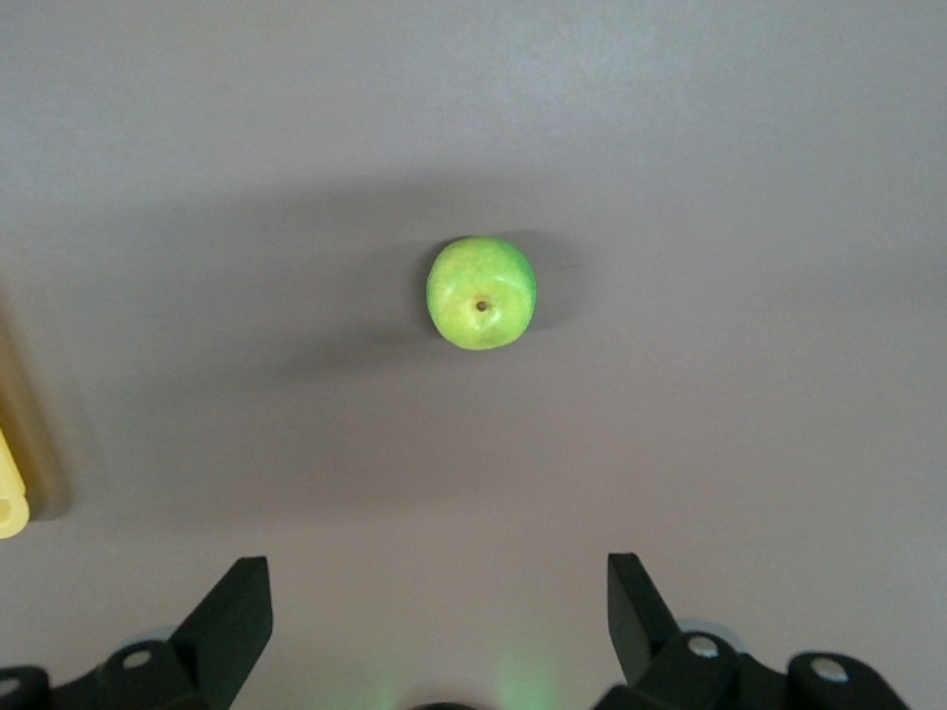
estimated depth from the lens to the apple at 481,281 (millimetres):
386
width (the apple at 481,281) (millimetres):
77
